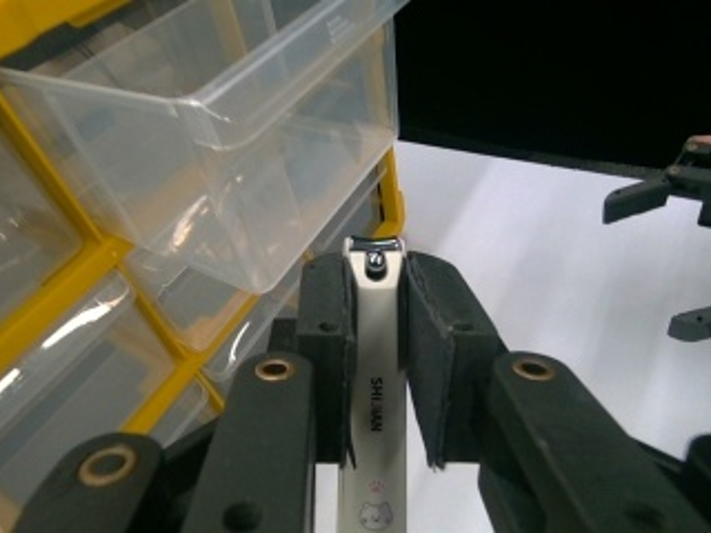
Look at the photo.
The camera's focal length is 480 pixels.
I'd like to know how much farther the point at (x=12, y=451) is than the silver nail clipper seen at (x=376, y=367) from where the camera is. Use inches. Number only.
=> 4.2
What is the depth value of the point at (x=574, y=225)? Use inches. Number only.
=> 18.6
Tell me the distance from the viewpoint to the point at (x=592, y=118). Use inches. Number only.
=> 52.6
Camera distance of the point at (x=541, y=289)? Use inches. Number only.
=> 16.8
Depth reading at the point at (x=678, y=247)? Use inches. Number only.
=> 17.1
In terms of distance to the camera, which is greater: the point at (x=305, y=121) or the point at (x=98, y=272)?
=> point at (x=98, y=272)
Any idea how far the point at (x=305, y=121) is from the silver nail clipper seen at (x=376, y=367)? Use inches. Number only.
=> 4.0
